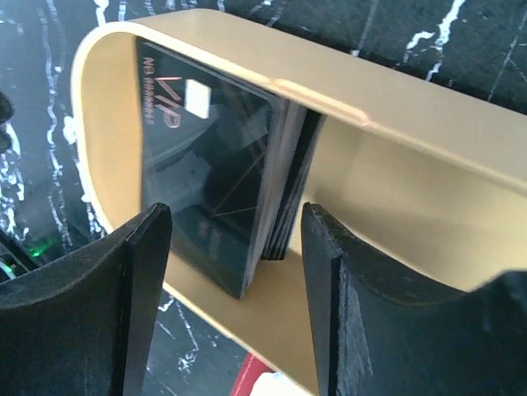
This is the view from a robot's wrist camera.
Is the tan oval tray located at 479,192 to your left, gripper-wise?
no

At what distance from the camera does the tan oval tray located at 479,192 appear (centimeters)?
12.4 cm

